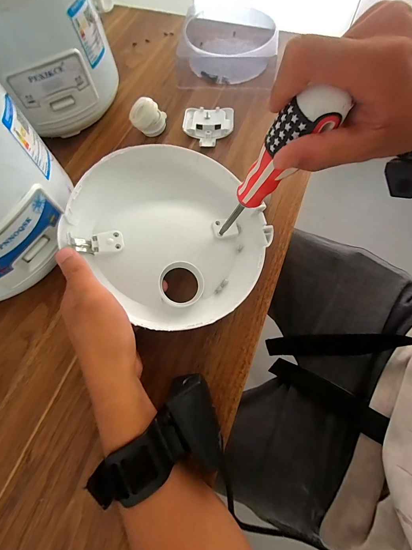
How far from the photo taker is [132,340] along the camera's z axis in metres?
0.23

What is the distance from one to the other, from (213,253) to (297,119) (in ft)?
0.56

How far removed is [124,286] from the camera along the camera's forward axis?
0.915 feet

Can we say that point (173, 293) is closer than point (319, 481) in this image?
Yes

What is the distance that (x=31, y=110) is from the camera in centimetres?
34.5

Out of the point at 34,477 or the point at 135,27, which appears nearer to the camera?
the point at 34,477

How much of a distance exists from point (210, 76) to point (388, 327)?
0.51 m

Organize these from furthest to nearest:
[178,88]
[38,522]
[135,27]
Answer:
[135,27] → [178,88] → [38,522]

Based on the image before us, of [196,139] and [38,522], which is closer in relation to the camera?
[38,522]

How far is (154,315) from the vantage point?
275 mm

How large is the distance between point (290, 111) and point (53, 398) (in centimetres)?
32.8

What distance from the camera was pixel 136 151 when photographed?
29.6 centimetres

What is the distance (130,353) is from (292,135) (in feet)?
0.64

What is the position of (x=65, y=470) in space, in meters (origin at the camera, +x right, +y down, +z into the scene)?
(-0.131, 0.181, 0.266)

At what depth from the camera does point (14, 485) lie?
0.26 meters

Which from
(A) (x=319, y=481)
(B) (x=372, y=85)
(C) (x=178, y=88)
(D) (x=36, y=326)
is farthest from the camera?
(C) (x=178, y=88)

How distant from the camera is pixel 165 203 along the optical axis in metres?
0.32

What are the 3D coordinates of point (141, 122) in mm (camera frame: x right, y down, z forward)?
(-95, -225, 383)

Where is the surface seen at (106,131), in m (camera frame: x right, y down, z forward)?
(-0.161, -0.232, 0.421)

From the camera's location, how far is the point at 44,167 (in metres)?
0.26

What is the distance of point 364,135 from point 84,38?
0.37m

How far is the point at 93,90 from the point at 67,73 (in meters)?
0.04

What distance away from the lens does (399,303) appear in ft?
1.44
